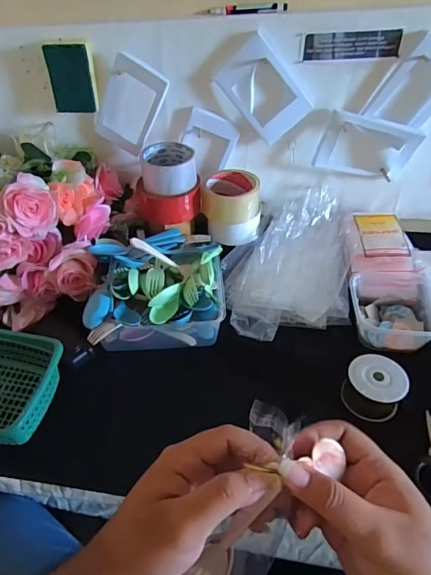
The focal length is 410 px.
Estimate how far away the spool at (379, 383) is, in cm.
51.6
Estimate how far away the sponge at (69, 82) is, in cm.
65.1
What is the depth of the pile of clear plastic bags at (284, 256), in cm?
66.3
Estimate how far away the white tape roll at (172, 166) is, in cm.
66.7
